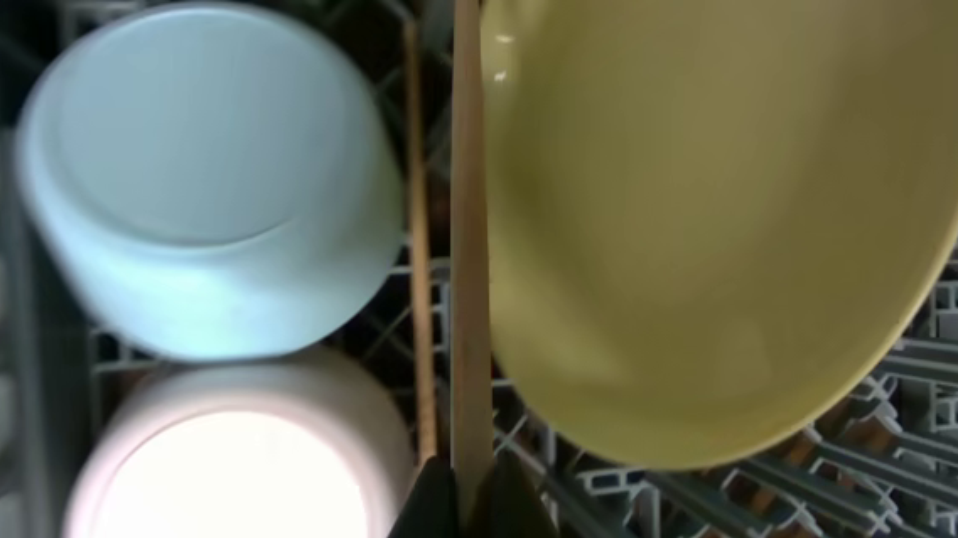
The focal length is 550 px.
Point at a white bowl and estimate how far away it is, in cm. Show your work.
Pixel: (209, 174)
Opposite edges: (47, 242), (380, 123)
Apparent size = sqrt((380 - 47)**2 + (242 - 123)**2) = 354 px
Actual size ~ 10.1 cm
Distance = focal length * actual size / apparent size = 550 * 10.1 / 354 = 15.7 cm
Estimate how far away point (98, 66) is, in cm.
15.5
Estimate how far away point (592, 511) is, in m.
0.23
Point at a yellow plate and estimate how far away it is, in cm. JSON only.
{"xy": [739, 142], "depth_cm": 15.2}
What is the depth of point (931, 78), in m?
0.11
